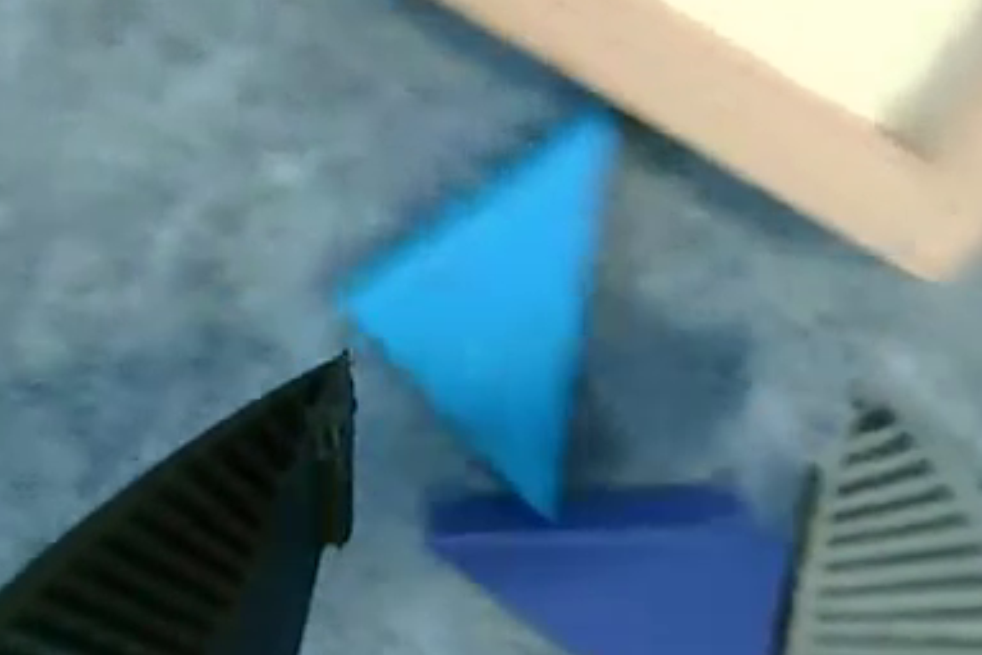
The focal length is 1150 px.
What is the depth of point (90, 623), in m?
0.09
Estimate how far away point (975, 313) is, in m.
0.13
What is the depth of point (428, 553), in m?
0.15
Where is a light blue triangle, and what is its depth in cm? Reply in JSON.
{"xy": [502, 315], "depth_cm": 12.7}
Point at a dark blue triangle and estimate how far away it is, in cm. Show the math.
Pixel: (638, 584)
Opposite edges: (570, 653), (688, 486)
Size in pixels = √((688 - 570)² + (653 - 486)²) = 204 px
True size ≈ 2.6 cm
Depth = focal length × true size / size in pixels = 1150 × 2.6 / 204 = 14.7 cm
